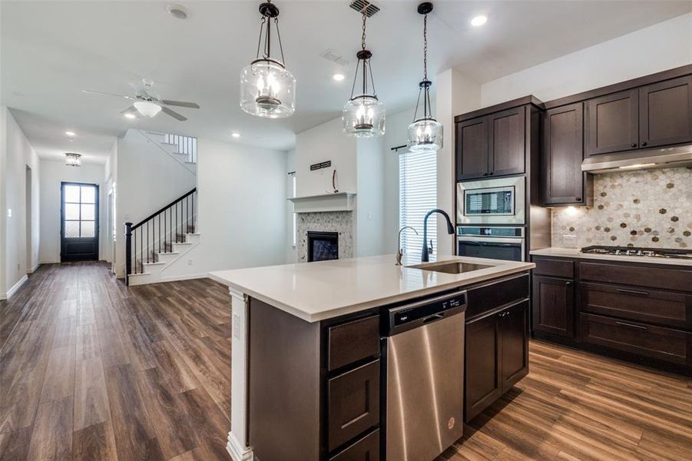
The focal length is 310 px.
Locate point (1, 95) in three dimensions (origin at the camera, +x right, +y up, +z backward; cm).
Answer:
(-493, 193, -448)

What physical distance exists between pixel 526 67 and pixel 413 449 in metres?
4.11

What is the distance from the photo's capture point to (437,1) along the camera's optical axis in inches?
102

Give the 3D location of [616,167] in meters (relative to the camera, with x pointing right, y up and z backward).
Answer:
(2.49, 0.58, -2.88)

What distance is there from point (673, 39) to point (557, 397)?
3302 millimetres

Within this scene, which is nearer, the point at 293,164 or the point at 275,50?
the point at 275,50

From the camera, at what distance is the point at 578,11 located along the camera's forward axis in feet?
8.89

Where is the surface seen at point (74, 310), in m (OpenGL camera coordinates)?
(-3.78, -1.12, -4.35)

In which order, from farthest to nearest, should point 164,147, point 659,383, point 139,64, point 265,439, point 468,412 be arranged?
point 164,147
point 139,64
point 659,383
point 468,412
point 265,439

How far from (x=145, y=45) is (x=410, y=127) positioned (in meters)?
2.85

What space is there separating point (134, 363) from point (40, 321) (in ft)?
7.21

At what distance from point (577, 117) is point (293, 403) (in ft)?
11.9

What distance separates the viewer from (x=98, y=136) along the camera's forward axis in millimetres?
6703

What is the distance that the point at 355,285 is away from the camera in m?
1.54

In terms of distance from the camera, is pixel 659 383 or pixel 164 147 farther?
pixel 164 147

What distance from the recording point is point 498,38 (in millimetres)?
3109

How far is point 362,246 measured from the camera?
5.32 metres

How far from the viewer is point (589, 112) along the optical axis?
305cm

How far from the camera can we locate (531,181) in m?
3.22

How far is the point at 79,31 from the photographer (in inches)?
117

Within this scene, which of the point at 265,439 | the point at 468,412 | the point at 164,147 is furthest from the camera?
the point at 164,147

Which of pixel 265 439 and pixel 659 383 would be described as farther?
pixel 659 383

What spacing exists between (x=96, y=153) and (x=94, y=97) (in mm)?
4790
